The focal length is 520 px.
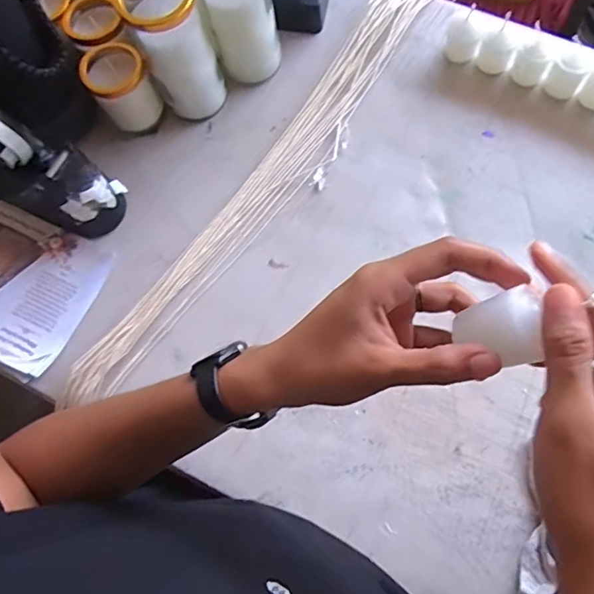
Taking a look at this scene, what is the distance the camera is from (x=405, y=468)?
1.501 ft

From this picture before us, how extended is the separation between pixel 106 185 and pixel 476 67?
42.1cm

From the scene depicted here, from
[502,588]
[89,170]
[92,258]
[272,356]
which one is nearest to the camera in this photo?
[272,356]

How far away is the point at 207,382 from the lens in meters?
0.313

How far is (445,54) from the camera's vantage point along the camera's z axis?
578mm

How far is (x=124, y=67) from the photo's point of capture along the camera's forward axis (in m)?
0.559

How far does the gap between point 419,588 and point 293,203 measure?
368 mm

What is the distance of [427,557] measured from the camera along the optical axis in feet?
1.410

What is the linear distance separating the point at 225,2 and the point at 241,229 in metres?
0.214

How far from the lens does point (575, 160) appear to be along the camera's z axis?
0.520 m

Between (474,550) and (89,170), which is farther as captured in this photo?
(89,170)

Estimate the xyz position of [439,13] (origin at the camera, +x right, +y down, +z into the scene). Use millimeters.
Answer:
(172, -341, 601)

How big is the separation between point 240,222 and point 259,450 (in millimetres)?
224

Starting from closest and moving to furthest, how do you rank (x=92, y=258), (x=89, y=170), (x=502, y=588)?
1. (x=502, y=588)
2. (x=89, y=170)
3. (x=92, y=258)

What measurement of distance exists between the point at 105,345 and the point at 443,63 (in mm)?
472

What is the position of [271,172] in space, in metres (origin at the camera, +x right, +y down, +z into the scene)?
(-0.026, -0.133, 0.551)

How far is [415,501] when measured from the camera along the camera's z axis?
1.465ft

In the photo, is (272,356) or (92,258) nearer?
(272,356)

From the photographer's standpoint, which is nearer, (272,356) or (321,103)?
(272,356)

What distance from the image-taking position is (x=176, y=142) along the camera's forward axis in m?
0.585

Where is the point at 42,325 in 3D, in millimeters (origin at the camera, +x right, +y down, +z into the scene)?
(-248, 27, 534)

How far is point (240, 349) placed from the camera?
12.76 inches

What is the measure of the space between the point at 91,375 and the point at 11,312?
11.6 cm
